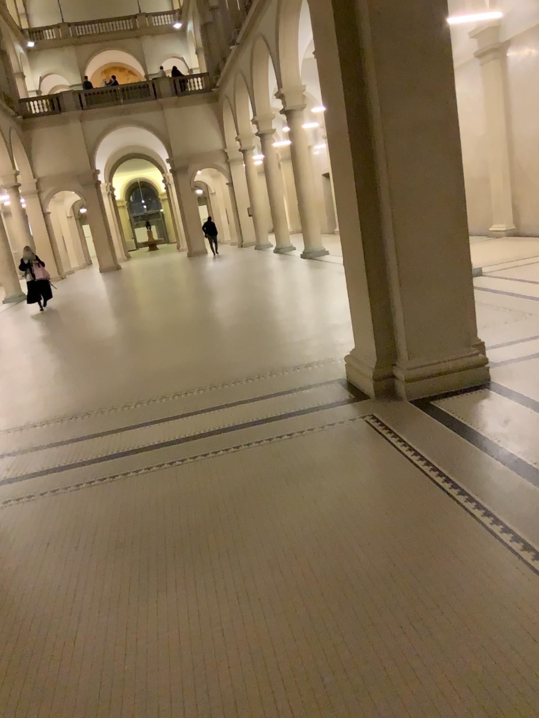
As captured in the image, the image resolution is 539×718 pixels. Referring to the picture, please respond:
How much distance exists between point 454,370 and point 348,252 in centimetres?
125

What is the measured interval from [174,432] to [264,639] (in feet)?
8.56

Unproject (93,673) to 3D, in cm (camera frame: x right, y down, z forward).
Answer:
(-67, 123, 228)

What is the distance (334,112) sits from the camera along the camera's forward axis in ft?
14.6

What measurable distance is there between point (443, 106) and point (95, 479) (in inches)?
144

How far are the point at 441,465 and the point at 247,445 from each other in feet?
4.70

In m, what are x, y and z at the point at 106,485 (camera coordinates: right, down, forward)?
(-1.09, 0.90, 4.01)

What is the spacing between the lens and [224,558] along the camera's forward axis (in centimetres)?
291

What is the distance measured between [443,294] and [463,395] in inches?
31.0

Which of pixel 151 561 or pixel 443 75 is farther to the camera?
pixel 443 75

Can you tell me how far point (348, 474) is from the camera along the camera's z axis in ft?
11.7

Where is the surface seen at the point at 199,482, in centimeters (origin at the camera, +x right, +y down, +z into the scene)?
(-44, 84, 382)

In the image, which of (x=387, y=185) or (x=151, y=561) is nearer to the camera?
(x=151, y=561)

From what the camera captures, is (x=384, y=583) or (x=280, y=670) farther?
(x=384, y=583)

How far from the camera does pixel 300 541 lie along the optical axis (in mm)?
2947

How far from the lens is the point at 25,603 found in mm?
2814

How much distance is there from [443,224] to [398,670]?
3.31 metres

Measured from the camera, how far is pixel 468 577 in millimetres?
2441

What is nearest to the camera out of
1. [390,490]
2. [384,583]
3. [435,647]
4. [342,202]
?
[435,647]

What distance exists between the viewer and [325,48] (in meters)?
4.39

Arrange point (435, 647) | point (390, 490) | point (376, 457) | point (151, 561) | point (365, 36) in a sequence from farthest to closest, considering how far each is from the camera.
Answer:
point (365, 36)
point (376, 457)
point (390, 490)
point (151, 561)
point (435, 647)

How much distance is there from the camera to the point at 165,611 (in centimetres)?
257

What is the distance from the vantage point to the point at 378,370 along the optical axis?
15.7 feet
